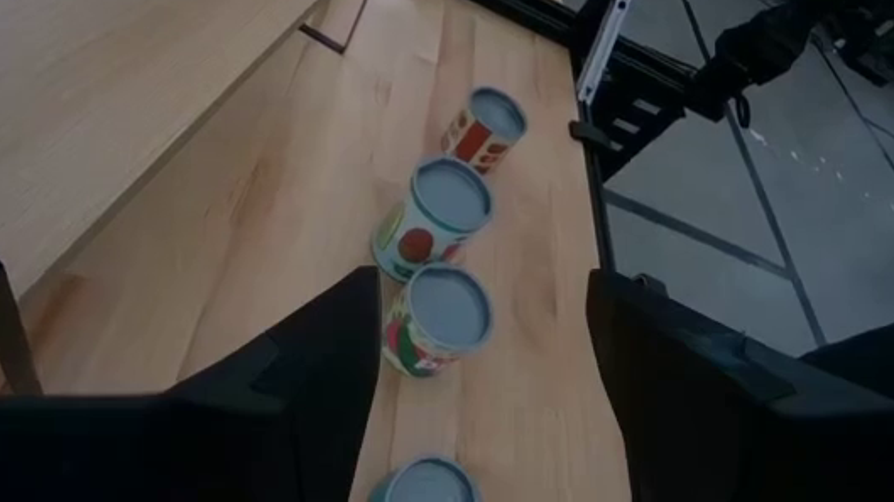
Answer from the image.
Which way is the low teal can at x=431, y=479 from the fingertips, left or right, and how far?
left: 18 mm
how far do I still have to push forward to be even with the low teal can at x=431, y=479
154 mm
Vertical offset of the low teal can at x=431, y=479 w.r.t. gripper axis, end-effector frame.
down: 211 mm
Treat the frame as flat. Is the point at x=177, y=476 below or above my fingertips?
below
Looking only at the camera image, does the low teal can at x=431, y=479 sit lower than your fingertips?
yes
